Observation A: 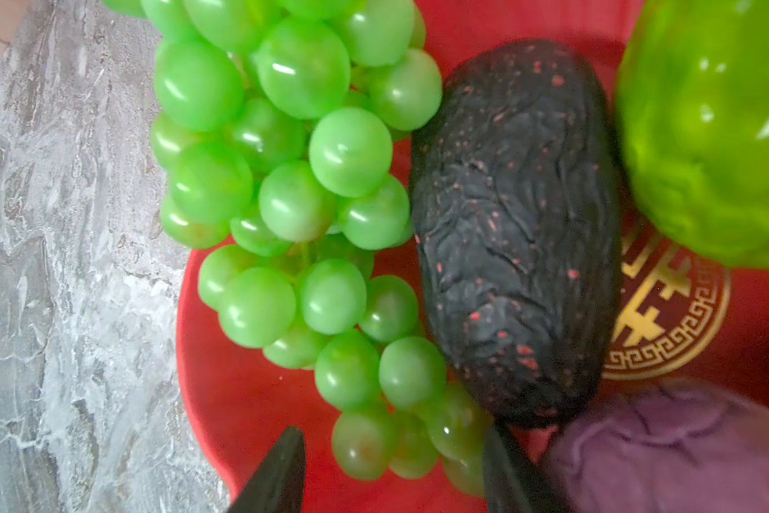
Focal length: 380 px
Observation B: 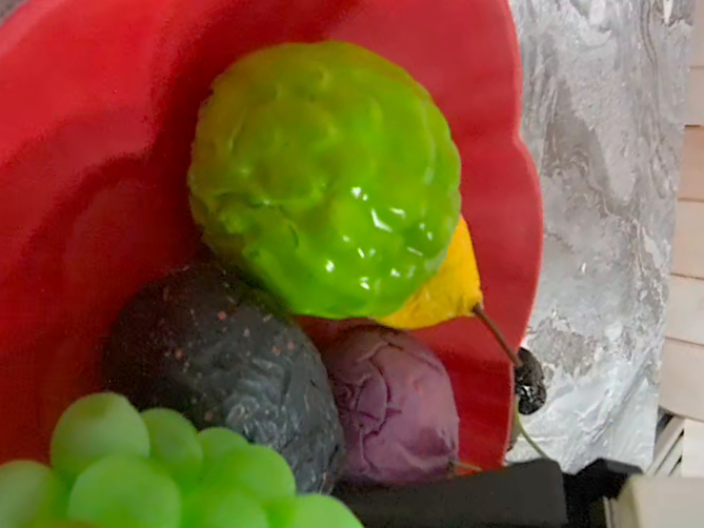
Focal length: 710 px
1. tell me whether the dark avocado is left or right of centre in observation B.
left
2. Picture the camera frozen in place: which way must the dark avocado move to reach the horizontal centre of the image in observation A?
left
